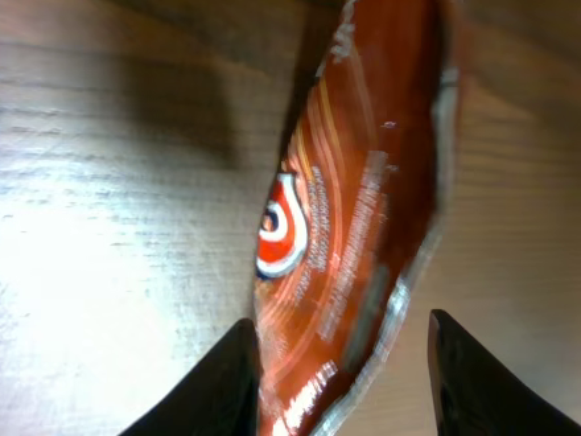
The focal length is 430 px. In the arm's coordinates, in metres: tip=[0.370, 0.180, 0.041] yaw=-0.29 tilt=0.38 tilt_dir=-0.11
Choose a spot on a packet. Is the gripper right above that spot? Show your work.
Packet: pixel (355, 205)
Where the gripper would land: (291, 282)
Offset right in the image ≈ 0.016 m
Offset up in the image ≈ 0.024 m
Image right, in the arm's axes = (cos(yaw), sin(yaw)) = (cos(-0.29), sin(-0.29)) = (0.958, -0.286)
Image up, in the arm's axes = (-sin(yaw), cos(yaw)) = (0.286, 0.958)
Move = offset right × image right + offset up × image up = 0.016 × (0.958, -0.286) + 0.024 × (0.286, 0.958) = (0.022, 0.018) m
Target = tip + move = (0.370, 0.180) + (0.022, 0.018) = (0.392, 0.198) m
Distance to move = √(0.022² + 0.018²) = 0.028 m
Lined up (within 0.02 m)? 0.028 ≥ 0.02, so no
